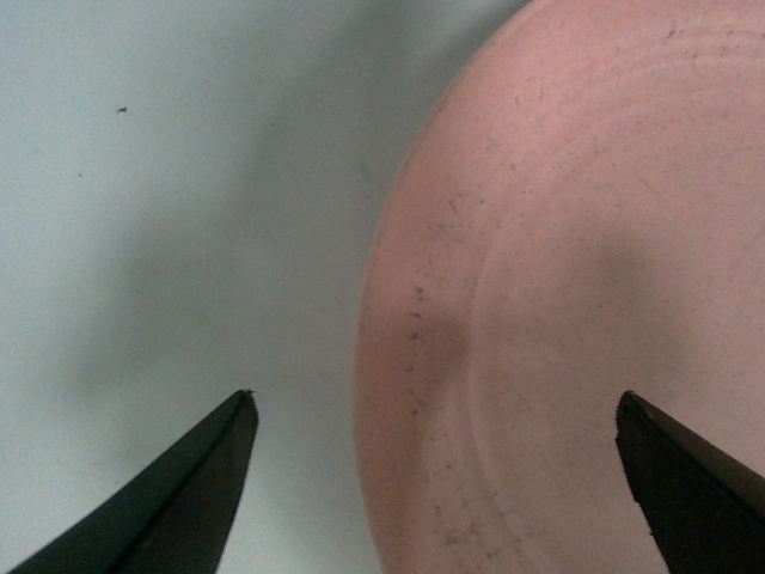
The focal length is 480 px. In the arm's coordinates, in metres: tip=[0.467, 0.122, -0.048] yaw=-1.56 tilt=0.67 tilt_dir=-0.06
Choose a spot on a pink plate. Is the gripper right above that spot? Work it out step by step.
Pink plate: pixel (567, 260)
Spot straight below the gripper: (414, 390)
Error right in the image ≈ 0.044 m
Error up in the image ≈ 0.036 m
Image right, in the arm's axes = (cos(yaw), sin(yaw)) = (cos(-1.56), sin(-1.56)) = (0.011, -1.000)
Image up, in the arm's axes = (-sin(yaw), cos(yaw)) = (1.000, 0.011)
Move = error right × image right + error up × image up = 0.044 × (0.011, -1.000) + 0.036 × (1.000, 0.011) = (0.036, -0.044) m
New position = tip + move = (0.467, 0.122) + (0.036, -0.044) = (0.503, 0.078) m
Length of the move = √(0.036² + (-0.044)²) = 0.057 m
Lined up (within 0.02 m)? 0.057 ≥ 0.02, so no
